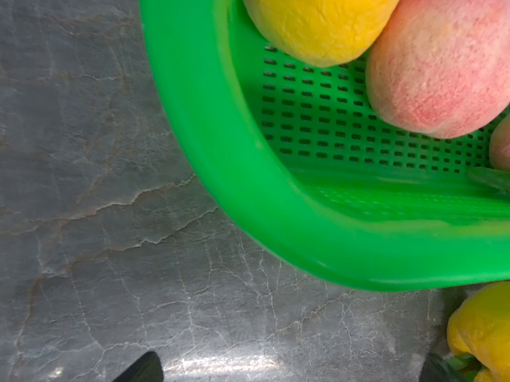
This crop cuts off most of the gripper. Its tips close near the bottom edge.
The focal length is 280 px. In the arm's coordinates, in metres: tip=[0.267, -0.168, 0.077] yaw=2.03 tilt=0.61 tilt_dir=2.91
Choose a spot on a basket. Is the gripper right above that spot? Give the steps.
Basket: at (271, 207)
Where the gripper would land: (240, 306)
Offset right in the image ≈ -0.016 m, ignoring height (the point only appears right of the landing spot because of the viewpoint)
Offset up in the image ≈ 0.051 m
Image right, in the arm's axes = (cos(yaw), sin(yaw)) = (cos(2.03), sin(2.03)) = (-0.443, 0.896)
Image up, in the arm's axes = (-sin(yaw), cos(yaw)) = (-0.896, -0.443)
Move = offset right × image right + offset up × image up = -0.016 × (-0.443, 0.896) + 0.051 × (-0.896, -0.443) = (-0.039, -0.037) m
Goal = tip + move = (0.267, -0.168) + (-0.039, -0.037) = (0.228, -0.205) m
Distance to move = √((-0.039)² + (-0.037)²) = 0.054 m
Lined up (within 0.02 m)? 0.054 ≥ 0.02, so no
